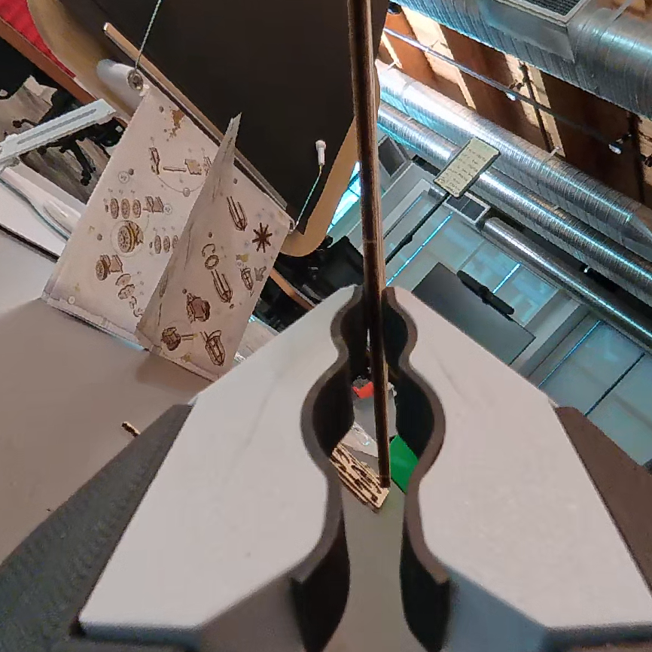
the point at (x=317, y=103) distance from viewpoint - 58.9 cm.
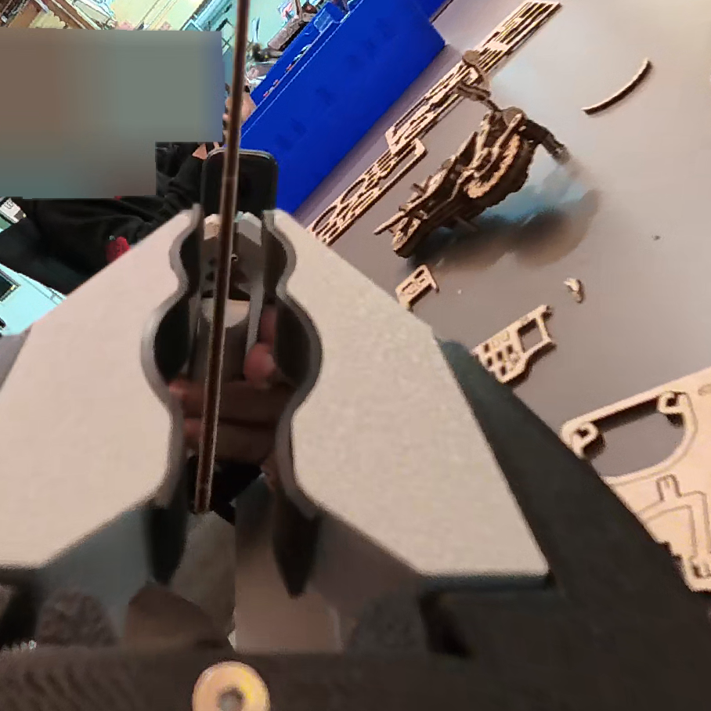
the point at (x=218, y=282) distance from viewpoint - 16.4 cm.
